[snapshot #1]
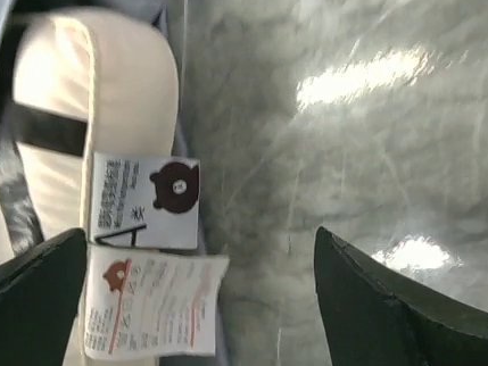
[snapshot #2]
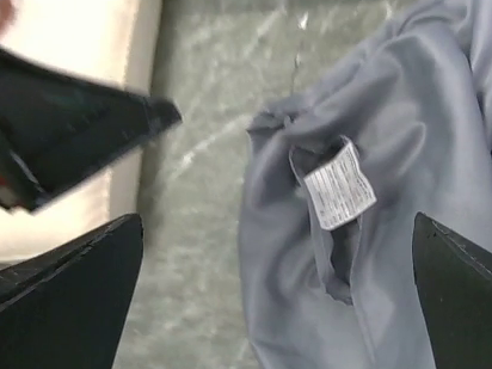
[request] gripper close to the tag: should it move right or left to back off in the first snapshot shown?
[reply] Right
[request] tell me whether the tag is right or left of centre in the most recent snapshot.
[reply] Right
